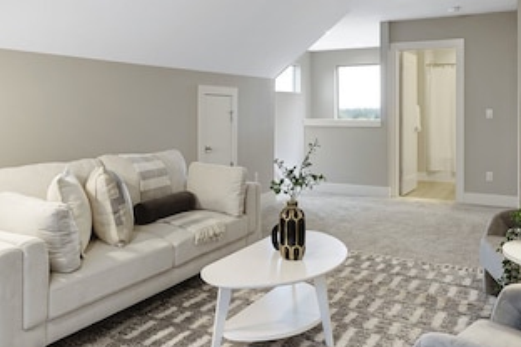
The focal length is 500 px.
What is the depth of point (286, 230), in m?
2.773
